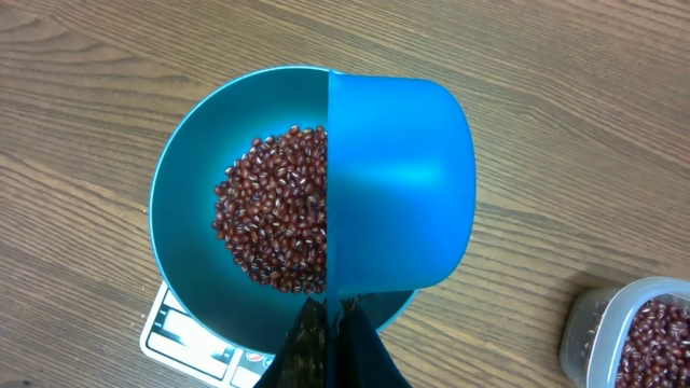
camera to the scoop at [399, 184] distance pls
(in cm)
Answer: 9.2 cm.
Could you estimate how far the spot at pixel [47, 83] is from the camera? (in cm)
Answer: 30.7 cm.
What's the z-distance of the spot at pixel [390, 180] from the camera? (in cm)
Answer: 9.2 cm.
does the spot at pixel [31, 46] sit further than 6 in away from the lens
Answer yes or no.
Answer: Yes.
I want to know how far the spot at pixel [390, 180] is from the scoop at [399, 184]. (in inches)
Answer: 0.1 in.
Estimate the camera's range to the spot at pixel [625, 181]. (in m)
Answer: 0.310 m.
